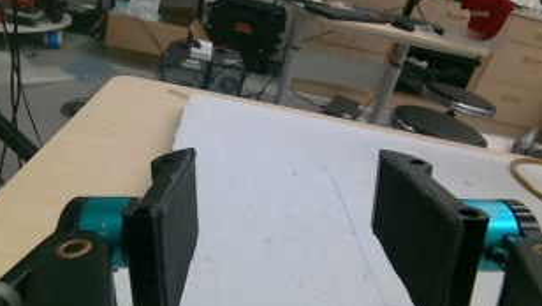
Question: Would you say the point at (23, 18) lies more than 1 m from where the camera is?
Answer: Yes

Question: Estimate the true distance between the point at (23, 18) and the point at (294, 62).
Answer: 1.633 m

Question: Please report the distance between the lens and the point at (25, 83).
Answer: 1.813 m

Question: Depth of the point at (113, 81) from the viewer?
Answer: 0.442 m

